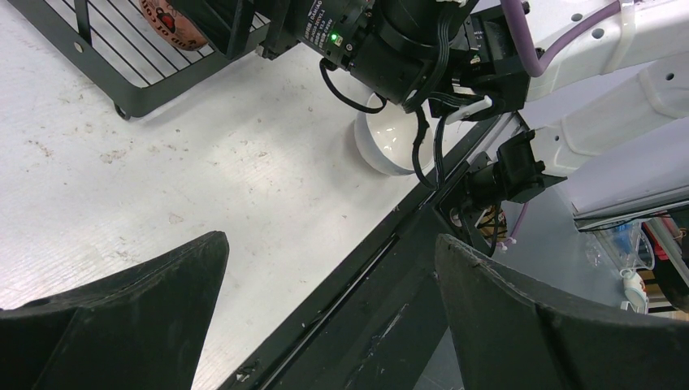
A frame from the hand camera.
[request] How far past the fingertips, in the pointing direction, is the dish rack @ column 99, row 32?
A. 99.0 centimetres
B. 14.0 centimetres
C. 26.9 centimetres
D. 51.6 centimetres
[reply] C. 26.9 centimetres
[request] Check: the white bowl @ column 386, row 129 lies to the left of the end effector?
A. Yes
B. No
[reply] B. No
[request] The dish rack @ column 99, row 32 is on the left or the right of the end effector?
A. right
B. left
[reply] B. left
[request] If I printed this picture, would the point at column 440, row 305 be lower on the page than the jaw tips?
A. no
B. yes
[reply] B. yes
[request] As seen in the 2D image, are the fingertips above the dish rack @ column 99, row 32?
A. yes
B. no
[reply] B. no
